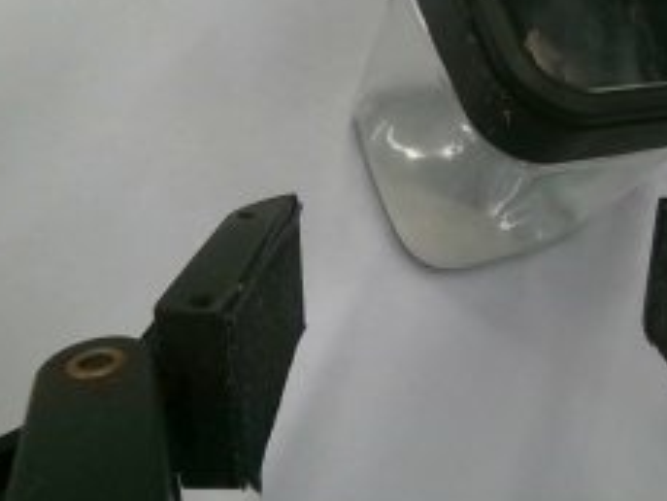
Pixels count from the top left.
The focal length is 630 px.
<question>What's the depth to point (566, 103)? Answer in millimetres.</question>
<answer>124 millimetres.</answer>
<question>Can you tell how far the container at pixel (540, 103) is from the camera? Answer in millimetres.</question>
<answer>124 millimetres.</answer>
<question>Taking depth into account, what's the distance between the container at pixel (540, 103) and point (362, 10)? Answer in millimetres.</question>
<answer>133 millimetres.</answer>
<question>Could you figure out which of point (362, 10) and point (531, 388) is farther away?</question>
<answer>Point (362, 10).</answer>
<question>What's the camera depth reading for point (216, 278)? Answer in millimetres.</question>
<answer>81 millimetres.</answer>
<question>Camera-to-point (502, 65) range? Answer in millimetres.</question>
<answer>128 millimetres.</answer>
<question>Need the closer of point (493, 324) and point (307, 50) to the camera.</question>
<answer>Point (493, 324).</answer>
